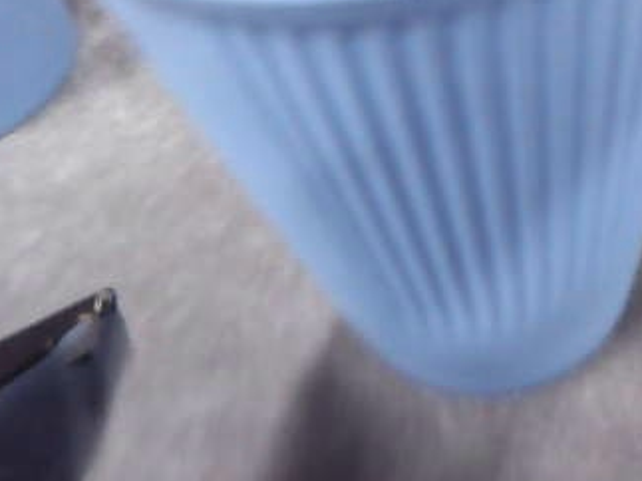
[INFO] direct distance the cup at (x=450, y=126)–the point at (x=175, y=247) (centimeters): 11.7
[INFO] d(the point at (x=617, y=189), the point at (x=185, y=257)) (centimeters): 10.7
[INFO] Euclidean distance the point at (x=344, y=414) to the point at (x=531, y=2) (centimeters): 10.5
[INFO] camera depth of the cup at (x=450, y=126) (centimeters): 9.0
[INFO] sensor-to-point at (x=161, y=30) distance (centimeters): 9.0
